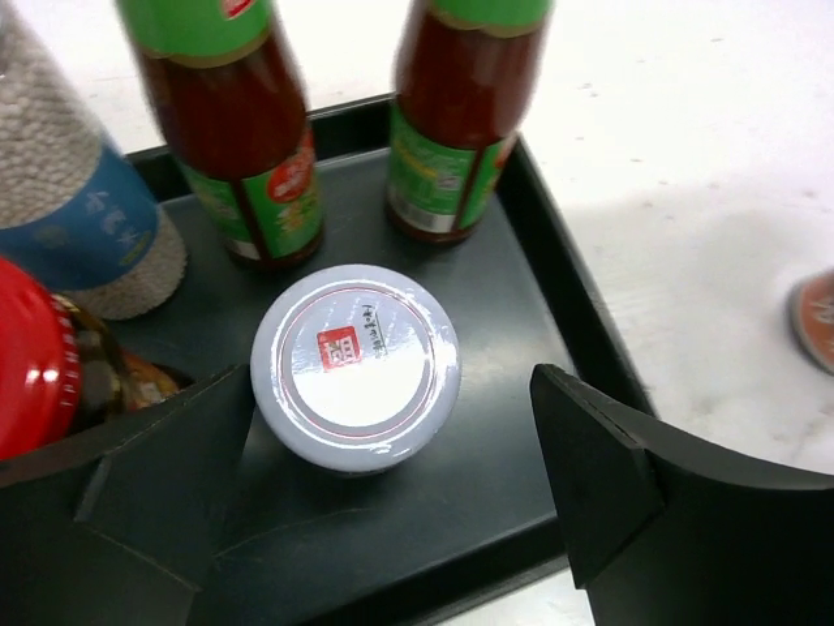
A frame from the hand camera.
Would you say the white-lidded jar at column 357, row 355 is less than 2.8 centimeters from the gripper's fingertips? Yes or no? Yes.
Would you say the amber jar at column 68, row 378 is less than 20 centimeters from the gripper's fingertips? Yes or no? Yes.
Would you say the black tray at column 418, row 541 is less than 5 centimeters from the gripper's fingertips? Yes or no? No.
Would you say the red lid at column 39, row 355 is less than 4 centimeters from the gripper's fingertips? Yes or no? No.
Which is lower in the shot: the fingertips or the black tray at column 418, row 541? The black tray at column 418, row 541.
